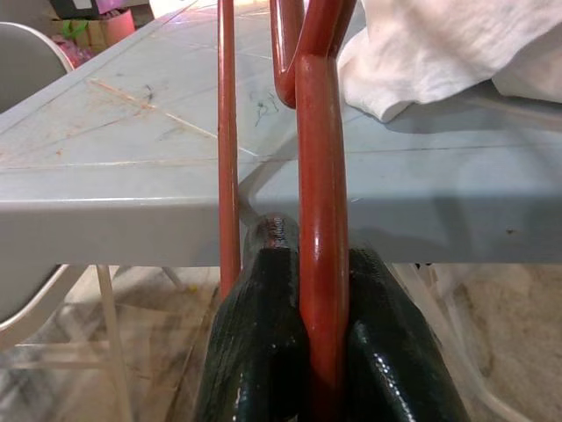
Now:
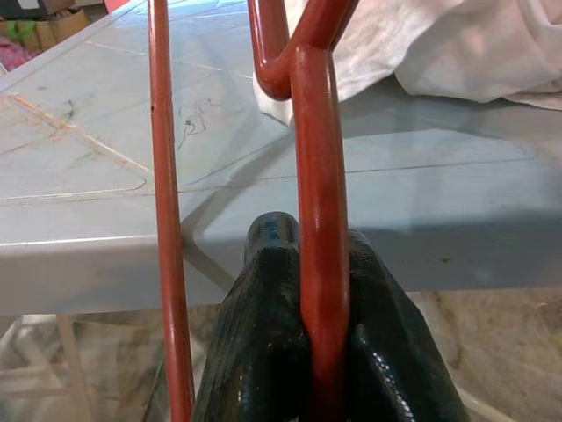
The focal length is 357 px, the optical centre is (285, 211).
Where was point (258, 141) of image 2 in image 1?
hidden
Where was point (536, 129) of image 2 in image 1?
out of view
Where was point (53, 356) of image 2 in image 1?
[91, 334]
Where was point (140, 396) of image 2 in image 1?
[171, 378]
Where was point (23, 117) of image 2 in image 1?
[108, 98]
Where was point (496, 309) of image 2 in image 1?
[532, 318]
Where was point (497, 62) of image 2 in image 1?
out of view
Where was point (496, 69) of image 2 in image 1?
out of view
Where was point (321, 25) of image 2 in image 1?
on the gripper
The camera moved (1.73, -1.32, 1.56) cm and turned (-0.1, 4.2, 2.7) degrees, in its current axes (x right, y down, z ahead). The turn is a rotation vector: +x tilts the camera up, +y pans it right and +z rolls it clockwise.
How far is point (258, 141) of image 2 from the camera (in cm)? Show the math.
Same point in image 1: hidden, so can't triangulate
Depth ≈ 16.8 cm
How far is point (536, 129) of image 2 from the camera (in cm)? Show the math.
Same point in image 1: out of view, so can't triangulate
Depth ≈ 14.1 cm
